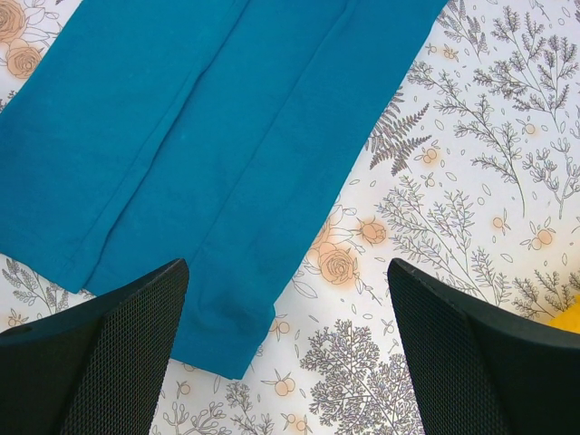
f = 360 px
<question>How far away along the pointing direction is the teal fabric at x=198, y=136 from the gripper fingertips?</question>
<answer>14.8 centimetres.</answer>
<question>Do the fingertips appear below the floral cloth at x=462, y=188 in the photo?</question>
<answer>Yes.</answer>
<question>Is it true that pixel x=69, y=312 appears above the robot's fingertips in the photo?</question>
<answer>No.</answer>
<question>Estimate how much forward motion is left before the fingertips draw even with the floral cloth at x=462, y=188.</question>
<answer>12.9 centimetres.</answer>
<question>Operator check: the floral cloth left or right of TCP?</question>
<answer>Right.</answer>
